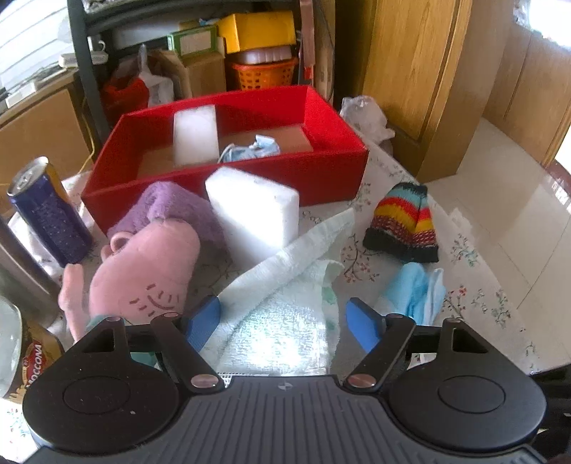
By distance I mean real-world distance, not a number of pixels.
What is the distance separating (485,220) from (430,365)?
876 mm

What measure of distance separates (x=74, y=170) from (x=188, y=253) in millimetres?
619

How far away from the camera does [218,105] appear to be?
33.3 centimetres

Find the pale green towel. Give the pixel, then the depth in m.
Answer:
[285, 289], 0.161 m

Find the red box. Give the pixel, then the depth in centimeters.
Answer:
(321, 177), 25.2 centimeters

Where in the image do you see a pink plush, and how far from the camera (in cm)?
[142, 275], 14.8 cm

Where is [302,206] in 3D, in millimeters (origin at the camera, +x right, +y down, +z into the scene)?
(19, -35, 281)

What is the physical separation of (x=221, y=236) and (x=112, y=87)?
0.59 metres

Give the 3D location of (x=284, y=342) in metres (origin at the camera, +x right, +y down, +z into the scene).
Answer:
(0.000, 0.057, 0.142)

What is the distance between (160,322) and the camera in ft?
0.28

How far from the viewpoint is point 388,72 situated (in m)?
0.63

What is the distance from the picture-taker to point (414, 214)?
0.779ft

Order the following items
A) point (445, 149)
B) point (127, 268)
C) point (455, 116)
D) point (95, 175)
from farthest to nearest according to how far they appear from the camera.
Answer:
point (445, 149), point (455, 116), point (95, 175), point (127, 268)

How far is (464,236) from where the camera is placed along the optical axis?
0.879ft

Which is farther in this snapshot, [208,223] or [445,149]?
[445,149]

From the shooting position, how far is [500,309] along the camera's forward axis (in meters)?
0.21

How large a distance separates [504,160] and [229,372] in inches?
58.34

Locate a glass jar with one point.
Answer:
[14, 349]

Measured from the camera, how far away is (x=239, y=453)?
3.9 cm

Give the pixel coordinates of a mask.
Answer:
(249, 150)

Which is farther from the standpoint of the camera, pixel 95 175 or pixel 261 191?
pixel 95 175

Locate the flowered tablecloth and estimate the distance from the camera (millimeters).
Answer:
(474,307), 214 millimeters

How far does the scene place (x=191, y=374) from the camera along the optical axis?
6.1 centimetres
